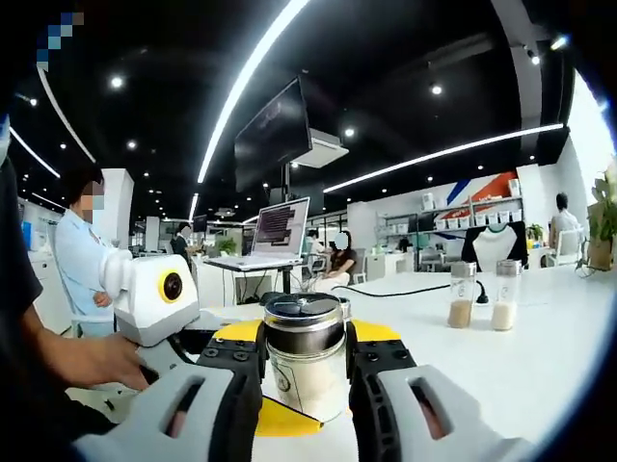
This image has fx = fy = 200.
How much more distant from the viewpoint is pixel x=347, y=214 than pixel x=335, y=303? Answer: 5.87m
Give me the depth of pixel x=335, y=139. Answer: 3.08m
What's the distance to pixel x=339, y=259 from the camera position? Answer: 2.57m
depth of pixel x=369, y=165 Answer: 4.48m
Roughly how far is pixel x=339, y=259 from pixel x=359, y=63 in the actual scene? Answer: 2.53m
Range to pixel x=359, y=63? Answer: 1.77m
